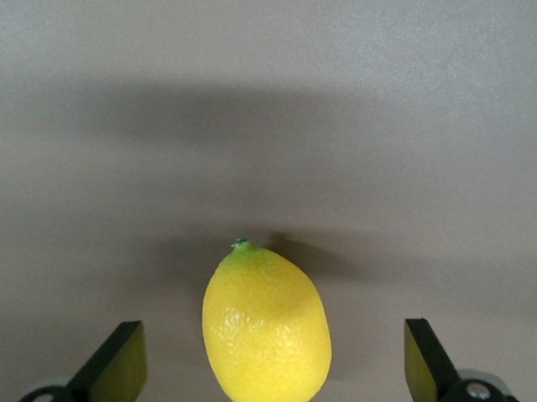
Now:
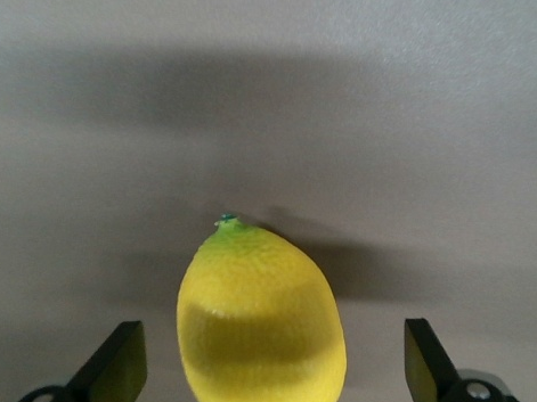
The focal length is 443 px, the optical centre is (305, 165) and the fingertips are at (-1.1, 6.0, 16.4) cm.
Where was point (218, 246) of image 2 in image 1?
[234, 262]
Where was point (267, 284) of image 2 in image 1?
[271, 289]
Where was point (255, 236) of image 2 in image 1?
[262, 255]
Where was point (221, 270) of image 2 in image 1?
[237, 280]
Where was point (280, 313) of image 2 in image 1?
[281, 312]
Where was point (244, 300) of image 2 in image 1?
[255, 301]
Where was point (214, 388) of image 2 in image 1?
[230, 369]
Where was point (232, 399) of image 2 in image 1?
[244, 376]
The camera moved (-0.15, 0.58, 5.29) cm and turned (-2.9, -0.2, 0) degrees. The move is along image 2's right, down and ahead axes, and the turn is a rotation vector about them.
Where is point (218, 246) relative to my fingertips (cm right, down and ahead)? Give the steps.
Same point in image 1: (234, 262)
Lens distortion: small
Corrected for the turn = (234, 262) rotated by (2.9, 0.2, 0) degrees = (236, 239)
Shift in x = 236 − 218 = 18 px
Pixels from centre = 236 − 305 = -69 px
Depth = (focal length × move right − pixels from centre × move ahead) ÷ shift = (443 × (-0.15) − (-69) × 5.29) ÷ 18 = (-66.45 − (-365.01)) ÷ 18 = 298.56 ÷ 18 = 16.6 cm
Right of the camera = (x − centre x) × depth ÷ focal length = (218 − 305) × 16.6 ÷ 443 = -3.3 cm
Down from the camera = (y − centre y) × depth ÷ focal length = (246 − 165) × 16.6 ÷ 443 = 3.0 cm
Offset = (right, down, depth) − fingertips = (-3.3, 3.0, 16.6) − (-1.1, 6.0, 16.4) = (-2.2, -3.0, 0.2) cm
Between the fingers? no
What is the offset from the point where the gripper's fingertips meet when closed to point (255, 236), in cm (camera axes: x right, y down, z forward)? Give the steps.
Same point in image 1: (262, 255)
Lens distortion: small
Corrected for the turn = (262, 255) rotated by (2.9, 0.2, 0) degrees = (264, 232)
Shift in x = 264 − 255 = 9 px, too small to triangulate
Depth ≈ 18.0 cm
Right of the camera = (x − centre x) × depth ÷ focal length = (255 − 305) × 18.0 ÷ 443 = -2.0 cm
Down from the camera = (y − centre y) × depth ÷ focal length = (236 − 165) × 18.0 ÷ 443 = 2.9 cm
Offset = (right, down, depth) − fingertips = (-2.0, 2.9, 18.0) − (-1.1, 6.0, 16.4) = (-0.9, -3.1, 1.6) cm
Between the fingers? no
